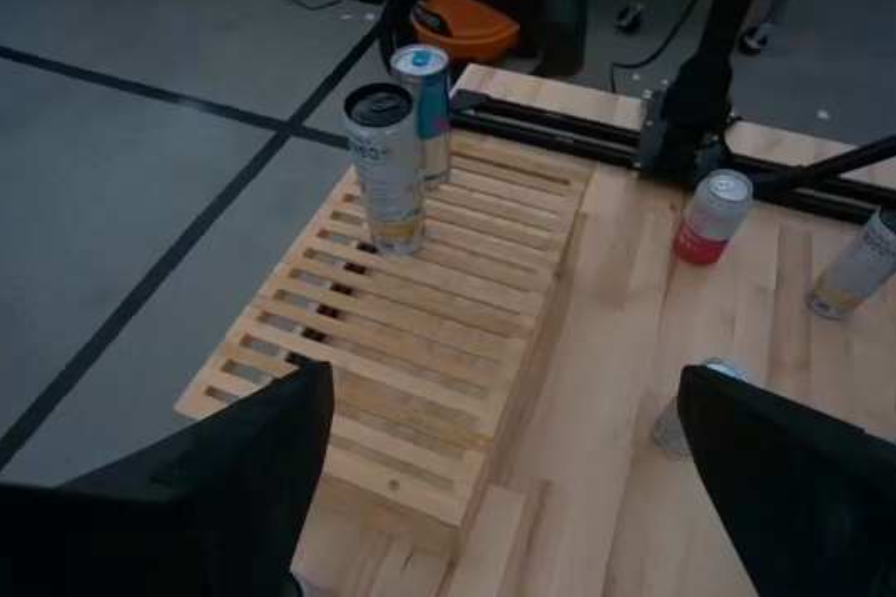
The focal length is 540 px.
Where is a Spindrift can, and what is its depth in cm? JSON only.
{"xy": [891, 239], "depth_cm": 57.3}
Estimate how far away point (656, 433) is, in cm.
59.3
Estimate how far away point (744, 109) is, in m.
2.249
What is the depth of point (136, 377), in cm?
152.9
